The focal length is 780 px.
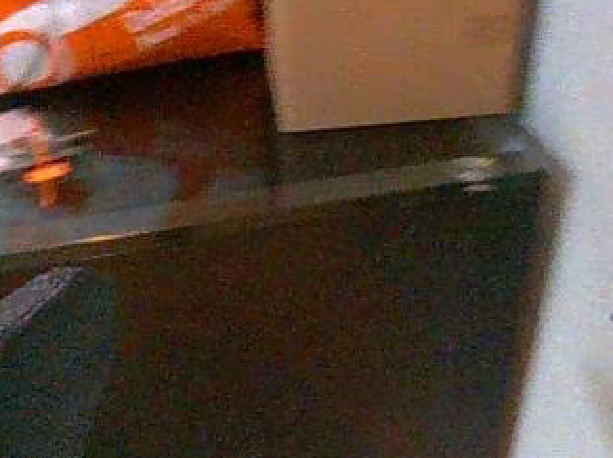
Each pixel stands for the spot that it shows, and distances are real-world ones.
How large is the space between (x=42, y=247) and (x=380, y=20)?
0.287 meters

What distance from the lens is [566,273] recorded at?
605 millimetres

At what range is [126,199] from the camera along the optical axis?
1.826 feet

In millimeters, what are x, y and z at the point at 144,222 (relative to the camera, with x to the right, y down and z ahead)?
(-113, -5, 535)

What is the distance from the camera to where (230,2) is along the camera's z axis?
0.655 meters

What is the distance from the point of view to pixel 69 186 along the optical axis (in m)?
0.574

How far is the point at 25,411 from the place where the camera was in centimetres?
7.7

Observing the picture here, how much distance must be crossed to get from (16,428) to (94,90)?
25.34 inches

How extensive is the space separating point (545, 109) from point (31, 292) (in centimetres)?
55.0

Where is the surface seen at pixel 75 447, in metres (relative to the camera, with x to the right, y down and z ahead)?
(-0.027, 0.026, 0.091)

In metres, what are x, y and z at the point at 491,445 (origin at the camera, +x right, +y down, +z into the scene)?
(0.185, 0.217, 0.774)

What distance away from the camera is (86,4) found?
62.7cm

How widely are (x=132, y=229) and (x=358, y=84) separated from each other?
20.2 cm

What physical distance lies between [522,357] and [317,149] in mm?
284

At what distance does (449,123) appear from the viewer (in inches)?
23.95

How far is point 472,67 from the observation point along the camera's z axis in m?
0.592

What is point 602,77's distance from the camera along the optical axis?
0.507m
